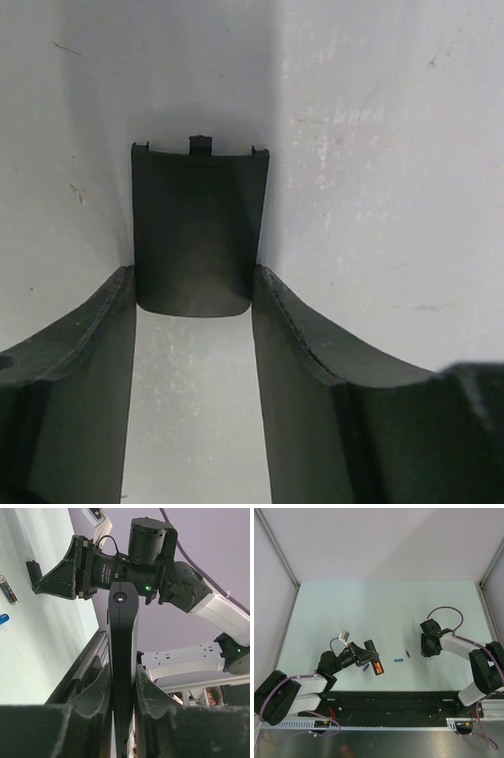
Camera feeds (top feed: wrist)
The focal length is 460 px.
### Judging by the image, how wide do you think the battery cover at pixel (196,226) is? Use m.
About 0.04 m.

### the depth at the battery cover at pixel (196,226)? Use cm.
About 13 cm.

